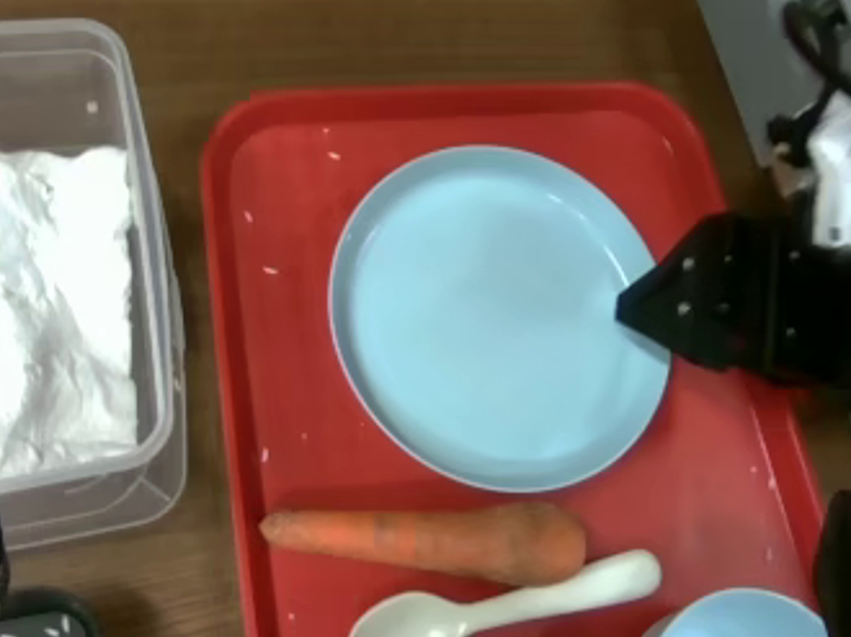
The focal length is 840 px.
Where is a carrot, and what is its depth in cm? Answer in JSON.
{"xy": [514, 545], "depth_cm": 37.0}
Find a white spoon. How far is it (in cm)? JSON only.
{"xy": [411, 630], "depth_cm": 37.0}
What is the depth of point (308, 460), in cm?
39.9
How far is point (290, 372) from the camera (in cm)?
41.2
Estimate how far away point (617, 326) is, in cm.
45.9
